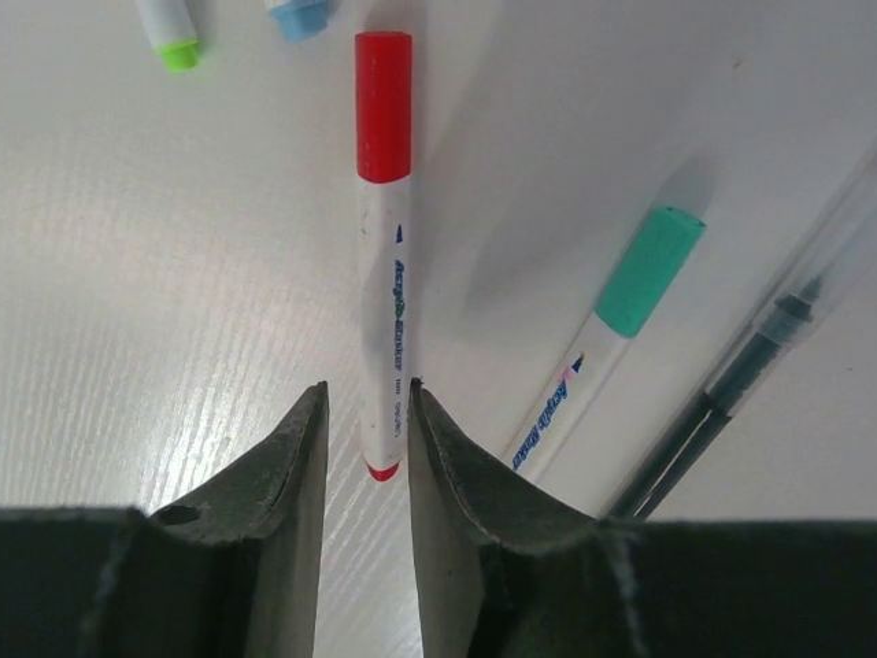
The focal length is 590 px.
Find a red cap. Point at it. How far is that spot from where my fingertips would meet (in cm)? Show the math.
Where the fingertips would meet: pixel (368, 396), depth ≈ 14.9 cm
Red cap: pixel (384, 48), depth ≈ 12.2 cm
Forward = object depth − fingertip depth = 12.2 − 14.9 = -2.7 cm
Right of the fingertips ≈ 0.4 cm
Down from the fingertips ≈ -7.5 cm
Straight-line distance = √(forward² + right² + down²) = √((-2.7)² + 0.4² + (-7.5)²) = 8.0 cm
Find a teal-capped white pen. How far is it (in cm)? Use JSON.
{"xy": [666, 239], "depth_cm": 13.7}
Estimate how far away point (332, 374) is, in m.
0.18
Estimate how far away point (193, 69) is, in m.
0.14
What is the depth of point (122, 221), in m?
0.16
